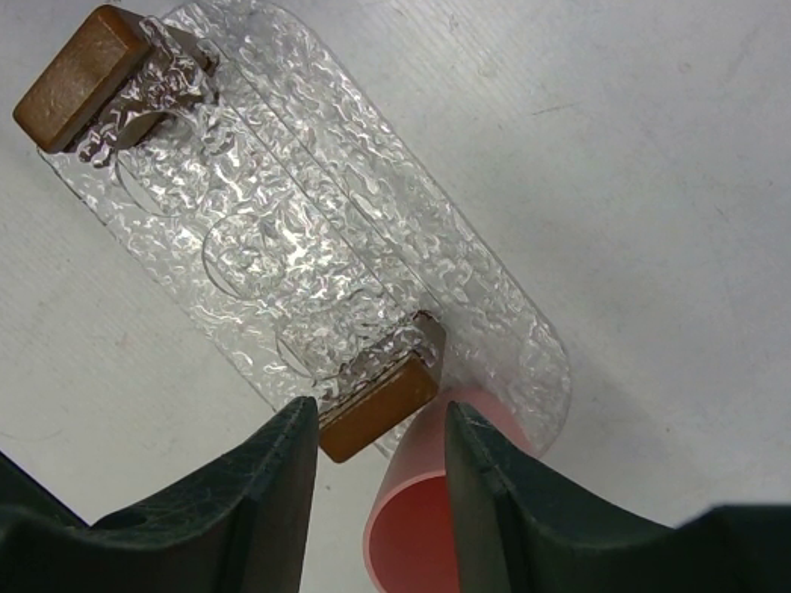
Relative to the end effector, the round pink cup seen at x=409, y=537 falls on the right.
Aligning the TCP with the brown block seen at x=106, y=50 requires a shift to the left.
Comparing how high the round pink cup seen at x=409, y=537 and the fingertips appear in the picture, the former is lower.
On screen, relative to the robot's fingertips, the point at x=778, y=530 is lower.
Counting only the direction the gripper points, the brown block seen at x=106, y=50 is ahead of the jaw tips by 13.4cm.
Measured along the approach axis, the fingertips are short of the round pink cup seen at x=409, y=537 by 2.2cm.
